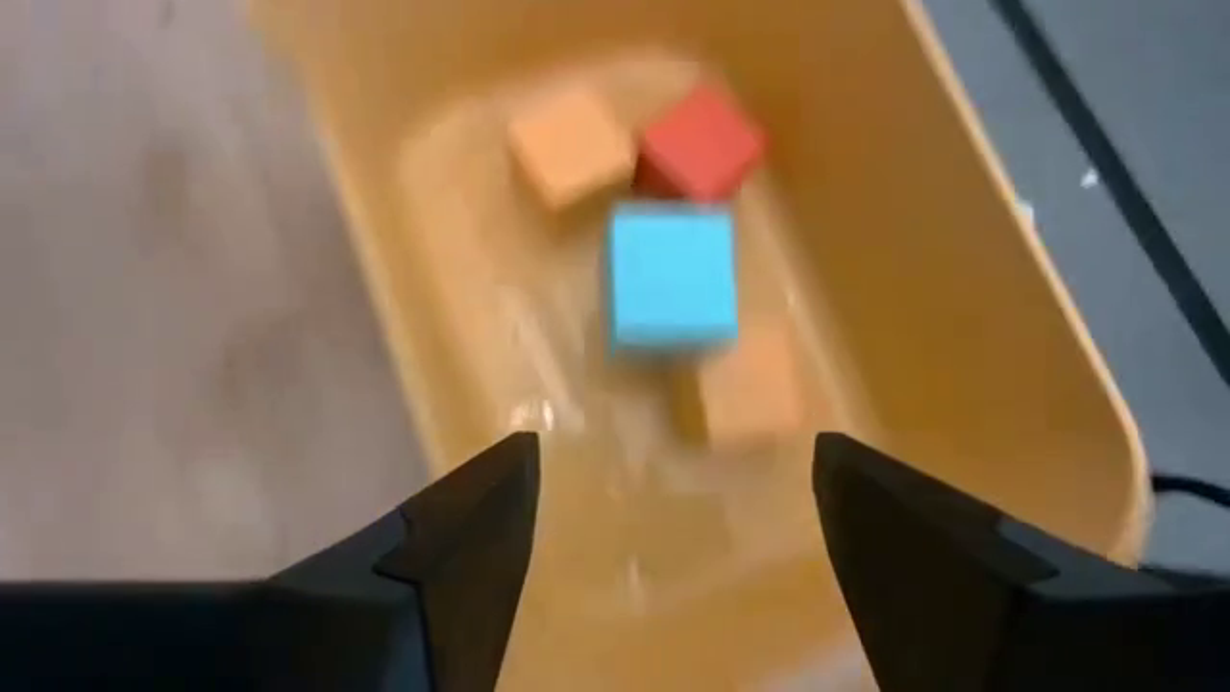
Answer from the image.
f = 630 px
In camera terms, the target is the yellow tray @ (x=681, y=598): what left/right, up/down and forward/back move should the orange cube @ (x=573, y=147) make to get there? (in cm) Roughly is fine. right by 3 cm / down by 13 cm / forward by 1 cm
Is the orange cube @ (x=573, y=147) narrow enough to grasp if the fingers open to 2 cm? nope
Estimate the width of the small red cube @ (x=702, y=143): is it above 5 cm? nope
Direction in the image for moving the orange cube @ (x=573, y=147) to the light-blue cube @ (x=673, y=291)? Answer up or down. down
is the small red cube @ (x=702, y=143) down or up from the light-blue cube @ (x=673, y=291) in the photo? one word answer up
Is the width of the light-blue cube @ (x=673, y=291) shorter than 1.2 cm? nope
